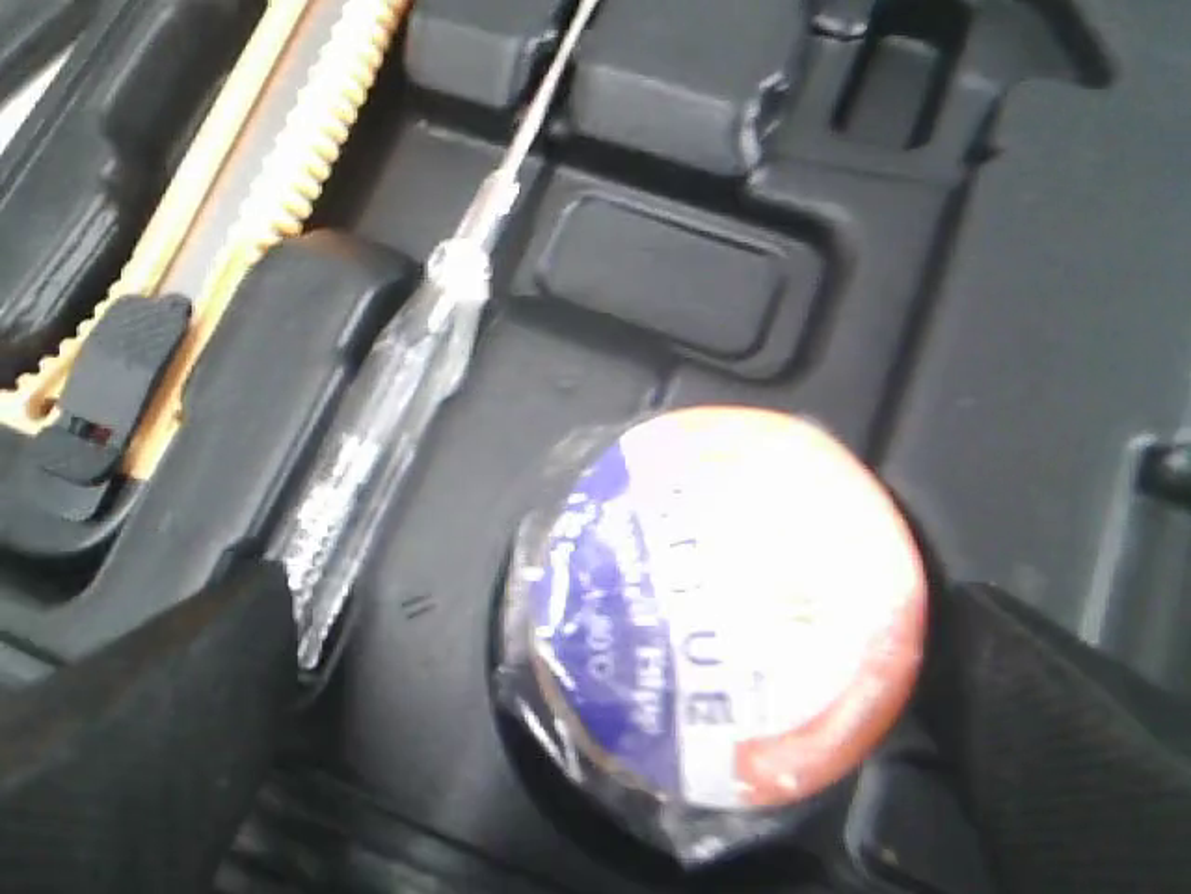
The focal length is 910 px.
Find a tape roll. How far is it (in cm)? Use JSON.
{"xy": [717, 596], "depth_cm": 10.3}
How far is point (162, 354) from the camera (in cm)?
14.9
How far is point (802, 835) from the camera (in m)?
0.119
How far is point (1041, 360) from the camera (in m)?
0.137
